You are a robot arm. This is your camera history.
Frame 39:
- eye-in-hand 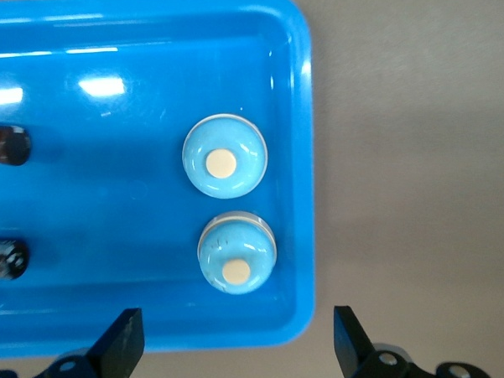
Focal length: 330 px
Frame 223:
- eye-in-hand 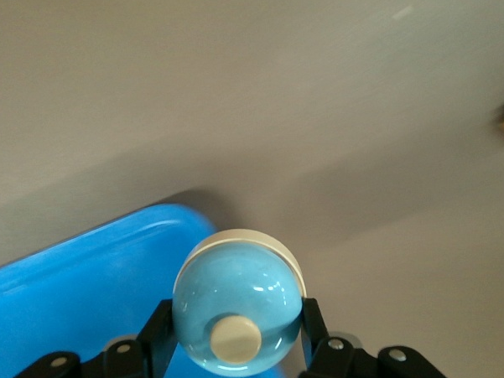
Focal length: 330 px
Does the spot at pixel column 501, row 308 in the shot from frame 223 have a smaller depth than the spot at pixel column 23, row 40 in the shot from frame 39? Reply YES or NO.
NO
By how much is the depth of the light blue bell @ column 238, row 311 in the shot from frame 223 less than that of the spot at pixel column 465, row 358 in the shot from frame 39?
177 mm
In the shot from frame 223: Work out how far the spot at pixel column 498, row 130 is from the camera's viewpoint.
244 mm
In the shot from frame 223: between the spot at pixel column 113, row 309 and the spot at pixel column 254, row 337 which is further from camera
the spot at pixel column 113, row 309
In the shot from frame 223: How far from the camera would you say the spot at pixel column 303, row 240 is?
265 mm
